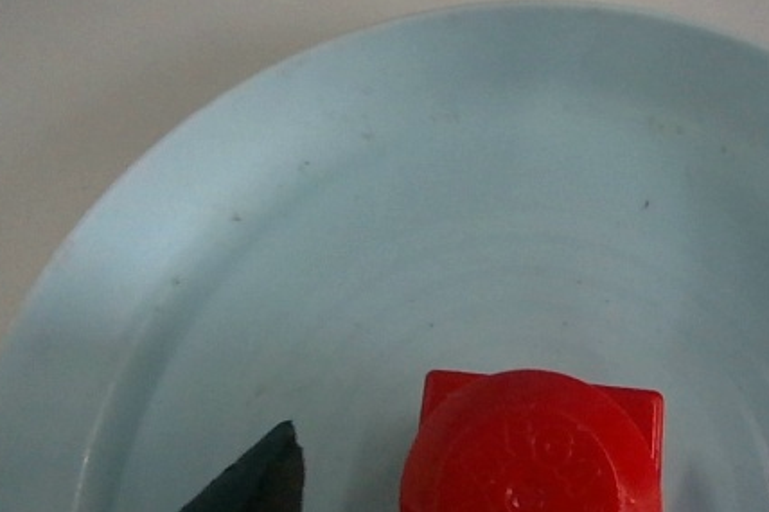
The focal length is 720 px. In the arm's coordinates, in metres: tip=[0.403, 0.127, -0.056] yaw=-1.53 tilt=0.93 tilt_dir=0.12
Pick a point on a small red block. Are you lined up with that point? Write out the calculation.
Small red block: pixel (530, 476)
Going straight down, the gripper lands at: (536, 444)
Gap right in the image: about 0.000 m
Gap up in the image: about -0.008 m
Image right, in the arm's axes = (cos(yaw), sin(yaw)) = (cos(-1.53), sin(-1.53)) = (0.041, -0.999)
Image up, in the arm's axes = (-sin(yaw), cos(yaw)) = (0.999, 0.041)
Move = gap right * image right + gap up * image up = 0.000 * (0.041, -0.999) + (-0.008) * (0.999, 0.041) = (-0.008, 0.000) m
New position = tip + move = (0.403, 0.127) + (-0.008, 0.000) = (0.395, 0.127) m
Length of the move = sqrt((-0.008)^2 + 0.000^2) = 0.008 m
Lined up (within 0.02 m)? 0.008 < 0.02, so yes
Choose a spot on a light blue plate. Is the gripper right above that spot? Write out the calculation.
Light blue plate: pixel (602, 194)
Going straight down, the gripper lands at: (536, 444)
Gap right in the image: about 0.013 m
Gap up in the image: about 0.053 m
Image right, in the arm's axes = (cos(yaw), sin(yaw)) = (cos(-1.53), sin(-1.53)) = (0.041, -0.999)
Image up, in the arm's axes = (-sin(yaw), cos(yaw)) = (0.999, 0.041)
Move = gap right * image right + gap up * image up = 0.013 * (0.041, -0.999) + 0.053 * (0.999, 0.041) = (0.053, -0.011) m
New position = tip + move = (0.403, 0.127) + (0.053, -0.011) = (0.456, 0.116) m
Length of the move = sqrt(0.053^2 + (-0.011)^2) = 0.054 m
Lined up (within 0.02 m)? 0.054 >= 0.02, so no
